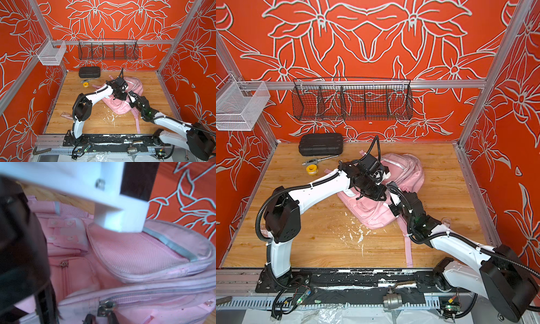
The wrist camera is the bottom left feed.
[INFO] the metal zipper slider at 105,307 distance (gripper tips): 0.011 m
